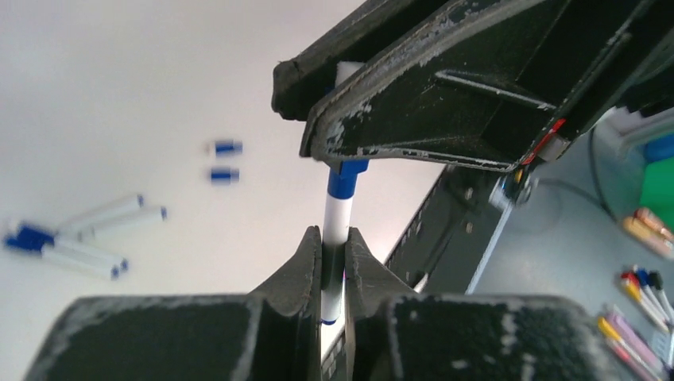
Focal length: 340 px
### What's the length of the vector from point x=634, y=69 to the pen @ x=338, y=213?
Looks like 104mm.

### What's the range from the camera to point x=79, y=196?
Roughly 370mm from the viewpoint.

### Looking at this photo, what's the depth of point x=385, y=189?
The depth is 496mm.

